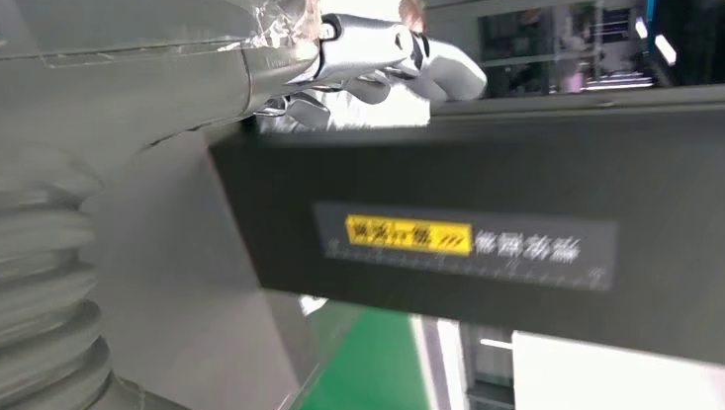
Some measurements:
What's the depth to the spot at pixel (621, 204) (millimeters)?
Looking through the camera, the spot at pixel (621, 204) is about 199 mm away.
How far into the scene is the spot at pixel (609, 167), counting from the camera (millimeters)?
The estimated depth of the spot at pixel (609, 167) from the camera is 195 mm.
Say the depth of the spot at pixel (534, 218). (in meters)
Seen from the camera, the spot at pixel (534, 218) lies at a depth of 0.223 m.
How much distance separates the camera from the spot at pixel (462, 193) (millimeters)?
The spot at pixel (462, 193) sits 237 mm from the camera.
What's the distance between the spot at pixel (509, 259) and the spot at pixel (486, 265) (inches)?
Measured point to point, the spot at pixel (509, 259) and the spot at pixel (486, 265) are 0.6 in apart.
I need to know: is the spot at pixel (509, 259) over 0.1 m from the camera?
Yes.
